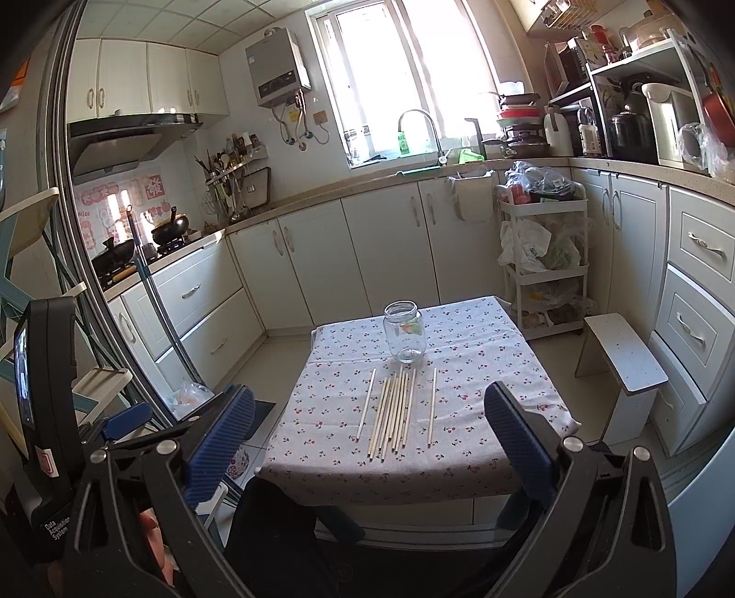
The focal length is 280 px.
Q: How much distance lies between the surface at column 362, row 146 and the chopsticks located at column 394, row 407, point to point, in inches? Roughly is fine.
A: 68 in.
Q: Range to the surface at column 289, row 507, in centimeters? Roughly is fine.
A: 41 cm.
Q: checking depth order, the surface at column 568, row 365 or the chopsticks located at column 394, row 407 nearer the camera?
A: The chopsticks located at column 394, row 407.
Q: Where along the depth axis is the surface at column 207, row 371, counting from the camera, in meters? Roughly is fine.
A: 1.27 m.
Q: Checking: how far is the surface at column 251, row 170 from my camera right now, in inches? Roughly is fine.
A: 70 in.
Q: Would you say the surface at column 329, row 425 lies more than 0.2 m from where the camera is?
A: Yes.
